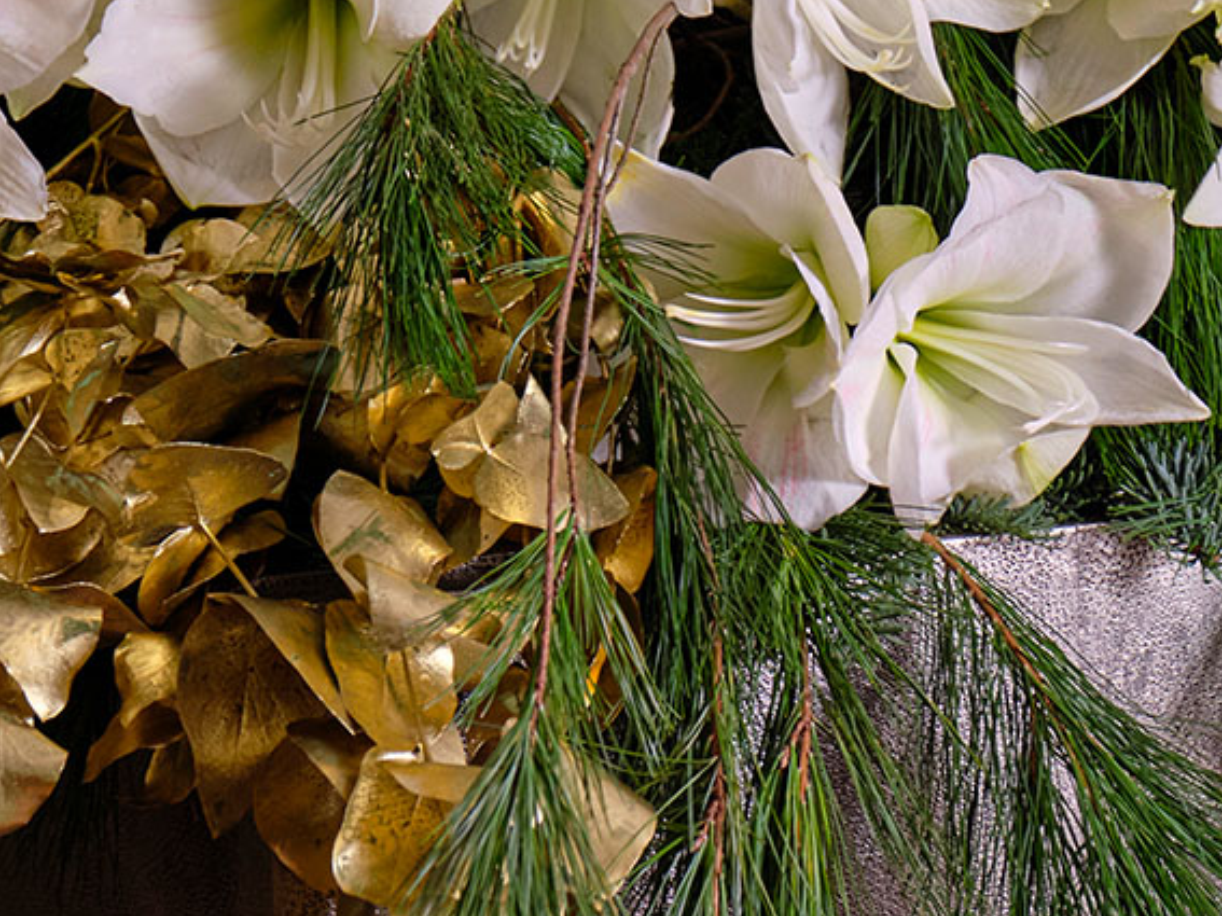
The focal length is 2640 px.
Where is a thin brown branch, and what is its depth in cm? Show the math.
Pixel: (559, 324)
Edges: (533, 692), (658, 9)
Span in pixels = sqrt((658 - 533)^2 + (692 - 9)^2) = 694 px
True span: about 22.0 cm
Depth = focal length * true span / span in pixels = 2640 * 22.0 / 694 = 83.7 cm
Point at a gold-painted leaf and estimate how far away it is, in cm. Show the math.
Pixel: (233, 705)
Edges: (231, 826), (233, 598)
Span in pixels = sqrt((233 - 231)^2 + (826 - 598)^2) = 228 px
True span: about 7.5 cm
Depth = focal length * true span / span in pixels = 2640 * 7.5 / 228 = 86.8 cm
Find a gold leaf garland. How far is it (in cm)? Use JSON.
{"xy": [154, 550], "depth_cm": 88.1}
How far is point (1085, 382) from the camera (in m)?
0.915
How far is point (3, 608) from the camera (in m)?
0.845
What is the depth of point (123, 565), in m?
0.876
